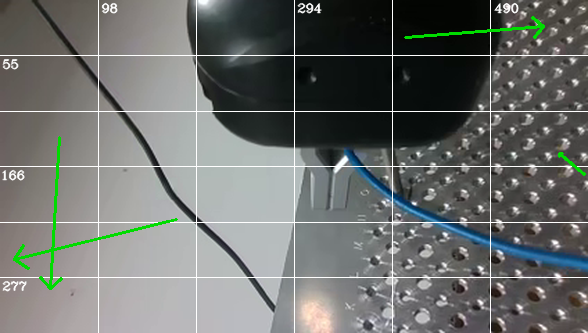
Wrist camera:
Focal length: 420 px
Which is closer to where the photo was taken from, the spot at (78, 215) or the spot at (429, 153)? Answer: The spot at (429, 153) is nearer the lens.
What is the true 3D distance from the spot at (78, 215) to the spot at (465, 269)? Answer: The distance is about 1.30m.
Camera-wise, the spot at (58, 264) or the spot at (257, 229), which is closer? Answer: That's the spot at (257, 229).
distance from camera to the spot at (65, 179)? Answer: It's roughly 1.39m from the lens.
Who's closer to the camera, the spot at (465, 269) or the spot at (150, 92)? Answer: The spot at (465, 269) is the nearer one.
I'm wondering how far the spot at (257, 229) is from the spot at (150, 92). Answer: 0.70m or so.
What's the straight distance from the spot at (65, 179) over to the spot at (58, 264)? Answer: 0.30m
